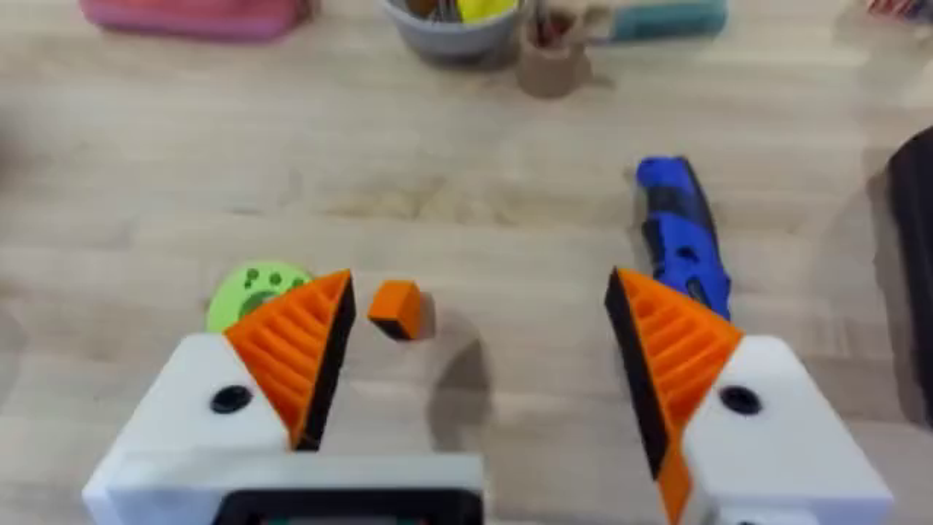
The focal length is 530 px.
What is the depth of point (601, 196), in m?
0.454
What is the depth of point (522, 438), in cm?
39.1
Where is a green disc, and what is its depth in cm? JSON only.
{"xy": [260, 279], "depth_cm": 41.8}
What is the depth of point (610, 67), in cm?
50.1
